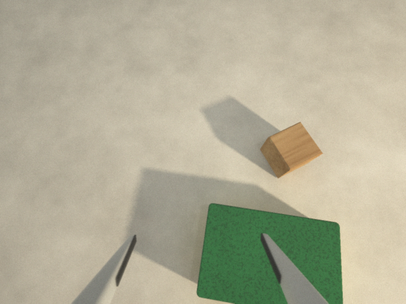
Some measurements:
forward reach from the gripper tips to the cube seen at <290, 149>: 9.9 cm
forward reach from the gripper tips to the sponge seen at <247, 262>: 4.8 cm
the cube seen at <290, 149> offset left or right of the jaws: 8.6 cm right
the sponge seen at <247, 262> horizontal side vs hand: Right
